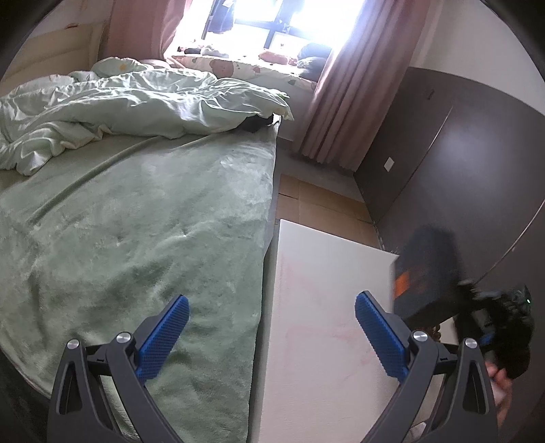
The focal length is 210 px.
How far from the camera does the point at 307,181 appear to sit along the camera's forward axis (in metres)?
1.45

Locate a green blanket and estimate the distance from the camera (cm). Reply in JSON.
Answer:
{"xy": [136, 221], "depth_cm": 27.7}

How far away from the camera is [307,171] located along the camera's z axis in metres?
1.56

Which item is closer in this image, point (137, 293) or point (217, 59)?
point (137, 293)

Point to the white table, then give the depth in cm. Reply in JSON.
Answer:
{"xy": [324, 307], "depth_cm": 28.0}

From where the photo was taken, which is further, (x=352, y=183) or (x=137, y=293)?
(x=352, y=183)

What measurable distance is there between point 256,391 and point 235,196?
1.069 feet

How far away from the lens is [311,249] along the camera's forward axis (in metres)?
0.35

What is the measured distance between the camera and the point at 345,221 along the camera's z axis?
4.116 ft

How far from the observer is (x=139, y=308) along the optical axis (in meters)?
0.20

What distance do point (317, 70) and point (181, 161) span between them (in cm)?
148.4

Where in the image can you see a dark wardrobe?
(460, 153)

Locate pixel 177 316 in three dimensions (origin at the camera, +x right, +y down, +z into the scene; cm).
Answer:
(-4.8, 4.2, 9.2)

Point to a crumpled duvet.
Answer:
[102, 105]

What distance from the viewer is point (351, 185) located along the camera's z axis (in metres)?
1.64

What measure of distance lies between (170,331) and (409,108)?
1664 mm

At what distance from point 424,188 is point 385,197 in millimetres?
367

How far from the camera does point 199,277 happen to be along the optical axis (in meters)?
0.26

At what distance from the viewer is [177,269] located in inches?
9.88

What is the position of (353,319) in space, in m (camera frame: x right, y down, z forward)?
(0.122, 0.130, 0.279)
